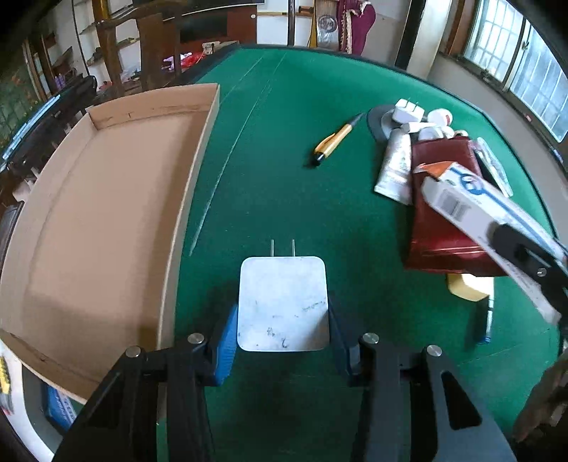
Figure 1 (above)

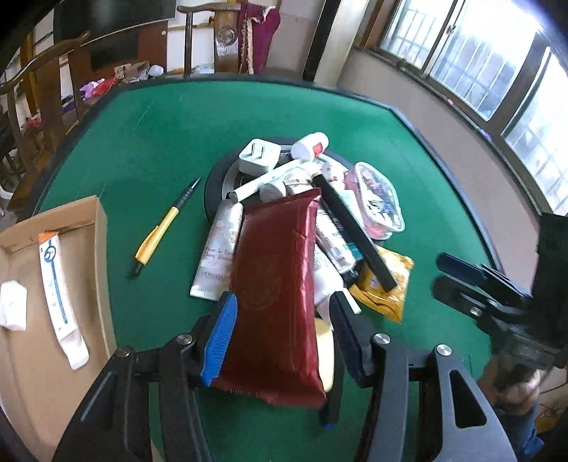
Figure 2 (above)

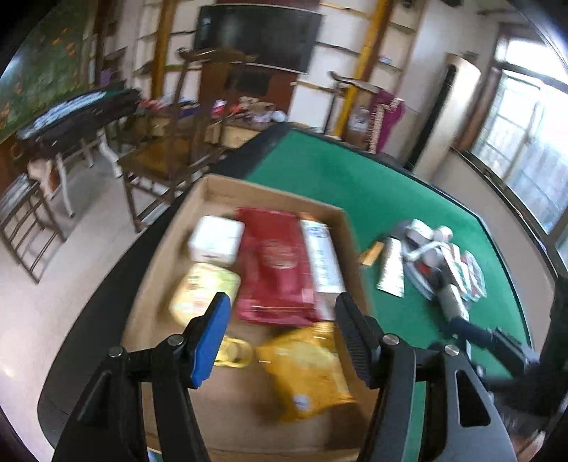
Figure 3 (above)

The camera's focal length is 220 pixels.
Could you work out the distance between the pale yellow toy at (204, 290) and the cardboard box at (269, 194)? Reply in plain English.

Around 0.159 m, point to point.

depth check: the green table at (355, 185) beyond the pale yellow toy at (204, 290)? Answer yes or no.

yes

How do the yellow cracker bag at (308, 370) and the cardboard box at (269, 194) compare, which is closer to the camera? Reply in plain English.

The yellow cracker bag, it seems.

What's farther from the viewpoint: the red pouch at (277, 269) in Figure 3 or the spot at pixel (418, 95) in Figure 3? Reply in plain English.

The spot at pixel (418, 95) in Figure 3 is the more distant one.

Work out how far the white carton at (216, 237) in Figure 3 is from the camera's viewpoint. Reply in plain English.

Looks like 0.223 m.

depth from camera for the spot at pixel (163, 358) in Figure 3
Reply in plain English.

Somewhere near 0.061 m.

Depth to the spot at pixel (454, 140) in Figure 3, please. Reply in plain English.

It's 1.483 m away.

